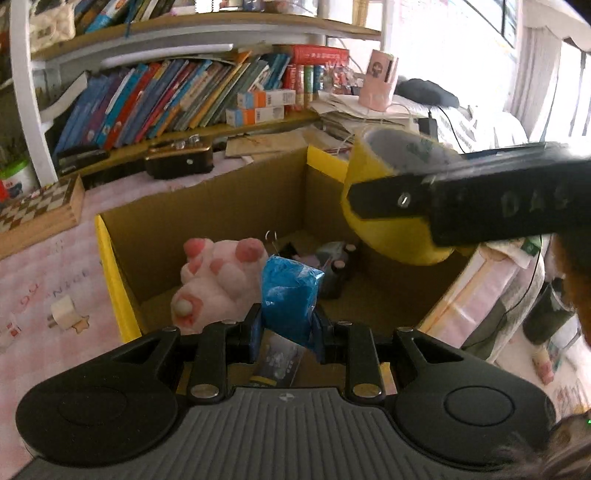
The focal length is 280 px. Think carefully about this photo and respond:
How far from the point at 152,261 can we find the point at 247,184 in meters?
0.124

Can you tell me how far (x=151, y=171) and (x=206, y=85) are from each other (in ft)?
0.899

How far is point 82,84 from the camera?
0.375m

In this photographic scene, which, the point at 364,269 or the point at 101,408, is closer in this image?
the point at 101,408

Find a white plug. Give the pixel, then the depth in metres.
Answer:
[63,312], 0.220 metres

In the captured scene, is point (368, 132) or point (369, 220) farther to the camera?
point (368, 132)

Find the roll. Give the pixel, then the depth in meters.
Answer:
[388, 236], 0.122 meters

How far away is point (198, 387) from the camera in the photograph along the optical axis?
6.1 cm

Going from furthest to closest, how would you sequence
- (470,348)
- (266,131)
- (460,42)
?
1. (460,42)
2. (470,348)
3. (266,131)

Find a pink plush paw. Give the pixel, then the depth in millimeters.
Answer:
(218, 281), 211 millimeters

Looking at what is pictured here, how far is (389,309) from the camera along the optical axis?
0.268 m

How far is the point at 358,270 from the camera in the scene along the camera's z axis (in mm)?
306

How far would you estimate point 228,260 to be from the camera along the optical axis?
219 millimetres

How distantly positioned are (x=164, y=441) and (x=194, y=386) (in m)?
0.021

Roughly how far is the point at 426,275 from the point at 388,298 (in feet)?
0.199

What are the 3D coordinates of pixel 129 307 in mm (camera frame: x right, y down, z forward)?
(-93, 37, 143)

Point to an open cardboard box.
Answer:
[207, 207]

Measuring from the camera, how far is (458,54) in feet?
3.971

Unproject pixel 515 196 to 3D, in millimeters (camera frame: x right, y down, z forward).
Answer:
(55, -12, 48)

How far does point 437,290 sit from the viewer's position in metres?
0.221

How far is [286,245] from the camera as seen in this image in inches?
12.37

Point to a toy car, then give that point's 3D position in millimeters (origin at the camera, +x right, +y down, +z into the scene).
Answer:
[334,266], at (47, 20, 259)

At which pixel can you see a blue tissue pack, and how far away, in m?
(290, 295), 0.127 m
